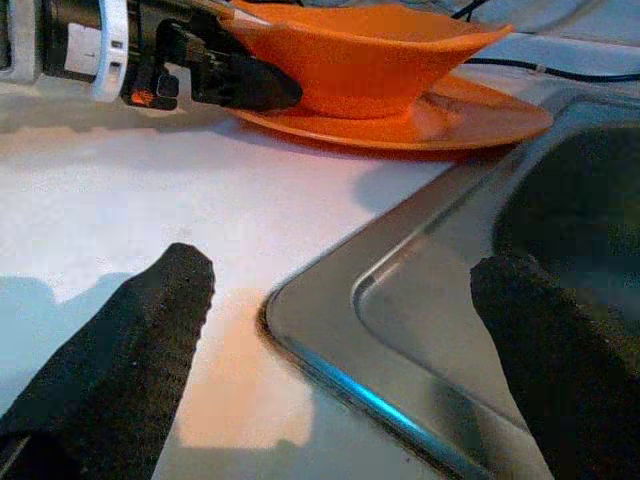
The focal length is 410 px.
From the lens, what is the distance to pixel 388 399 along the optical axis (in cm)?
9.9

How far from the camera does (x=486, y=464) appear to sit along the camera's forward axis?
87 millimetres

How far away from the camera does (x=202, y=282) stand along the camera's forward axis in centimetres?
9.3

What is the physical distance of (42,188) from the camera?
0.187 metres

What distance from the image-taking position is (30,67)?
0.611ft

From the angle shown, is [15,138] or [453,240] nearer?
[453,240]

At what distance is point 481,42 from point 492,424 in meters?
0.208

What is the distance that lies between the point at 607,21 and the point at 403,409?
1.559 feet

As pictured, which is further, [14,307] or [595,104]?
[595,104]

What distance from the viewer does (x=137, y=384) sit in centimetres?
6.4

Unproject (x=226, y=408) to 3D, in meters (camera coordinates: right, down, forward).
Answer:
(-0.023, 0.045, 0.101)

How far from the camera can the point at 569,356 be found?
6.8 cm

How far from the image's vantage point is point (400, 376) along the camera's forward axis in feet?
0.345

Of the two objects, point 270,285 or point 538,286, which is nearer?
point 538,286

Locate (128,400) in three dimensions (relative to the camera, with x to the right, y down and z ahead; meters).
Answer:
(-0.030, 0.027, 0.062)

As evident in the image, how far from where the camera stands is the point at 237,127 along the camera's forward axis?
0.254 m

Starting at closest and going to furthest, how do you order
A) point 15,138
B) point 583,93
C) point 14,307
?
point 14,307
point 15,138
point 583,93

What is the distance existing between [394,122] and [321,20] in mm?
100

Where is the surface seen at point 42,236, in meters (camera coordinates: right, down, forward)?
(-0.108, 0.002, 0.157)

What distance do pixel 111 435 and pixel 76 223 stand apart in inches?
5.14

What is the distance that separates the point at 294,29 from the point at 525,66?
33.4cm

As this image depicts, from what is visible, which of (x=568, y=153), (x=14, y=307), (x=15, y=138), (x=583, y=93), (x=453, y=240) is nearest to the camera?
(x=14, y=307)

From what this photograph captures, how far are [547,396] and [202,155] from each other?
0.641 feet
